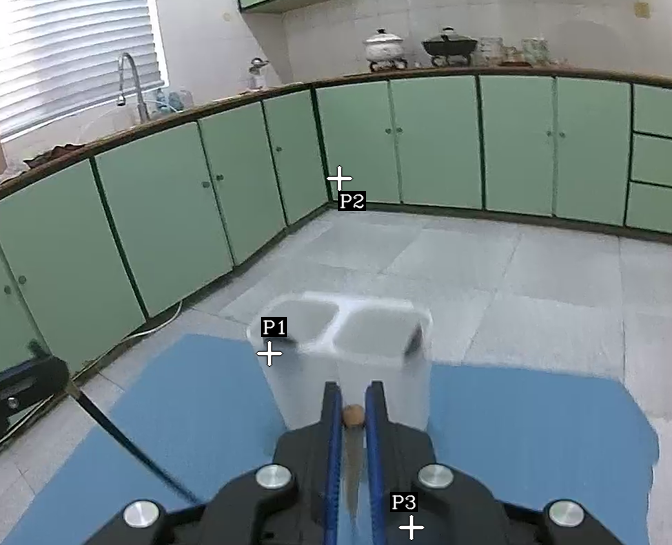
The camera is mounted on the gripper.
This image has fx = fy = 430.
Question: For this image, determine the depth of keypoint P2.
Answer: 2.48 metres.

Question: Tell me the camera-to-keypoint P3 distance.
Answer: 0.06 metres.

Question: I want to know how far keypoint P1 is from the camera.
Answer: 0.35 metres.

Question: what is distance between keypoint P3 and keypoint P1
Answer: 0.29 metres.

